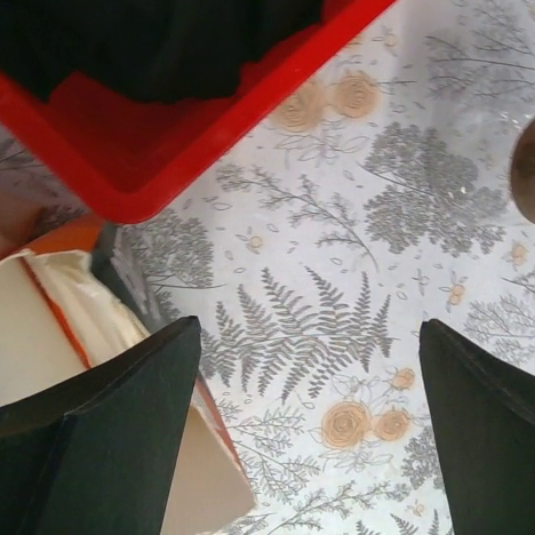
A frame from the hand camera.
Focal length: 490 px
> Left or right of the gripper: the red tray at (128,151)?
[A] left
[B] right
A
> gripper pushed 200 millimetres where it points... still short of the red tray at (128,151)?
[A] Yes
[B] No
B
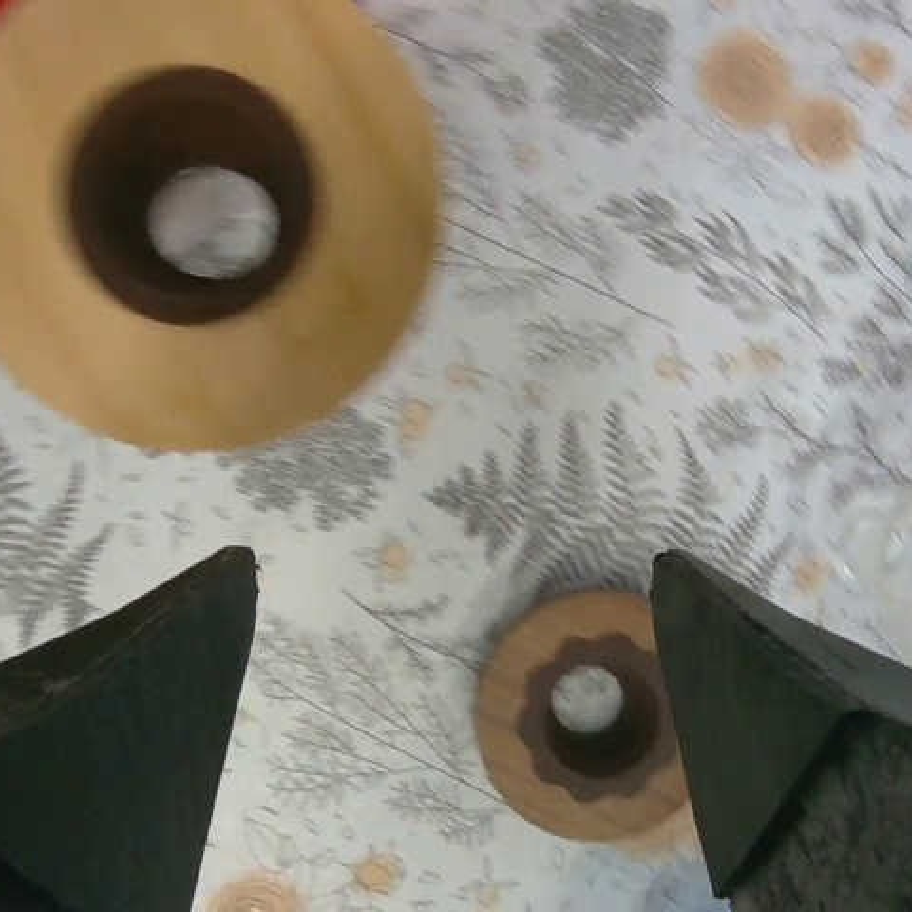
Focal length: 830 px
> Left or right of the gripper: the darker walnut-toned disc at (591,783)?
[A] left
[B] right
B
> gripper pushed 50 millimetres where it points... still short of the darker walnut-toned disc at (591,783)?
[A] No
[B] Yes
A
